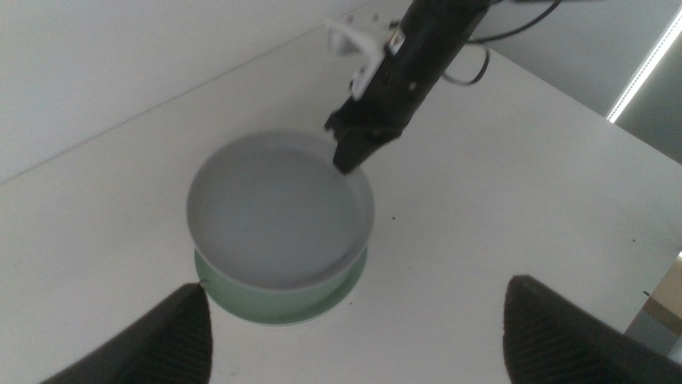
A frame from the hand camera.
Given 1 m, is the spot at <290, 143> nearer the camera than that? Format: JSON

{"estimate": true}

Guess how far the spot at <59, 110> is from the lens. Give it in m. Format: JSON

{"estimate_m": 0.574}

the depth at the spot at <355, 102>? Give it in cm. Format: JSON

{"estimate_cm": 44.6}

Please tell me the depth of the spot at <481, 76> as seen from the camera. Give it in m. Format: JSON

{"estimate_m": 0.747}

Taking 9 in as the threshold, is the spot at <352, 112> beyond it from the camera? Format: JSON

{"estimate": true}

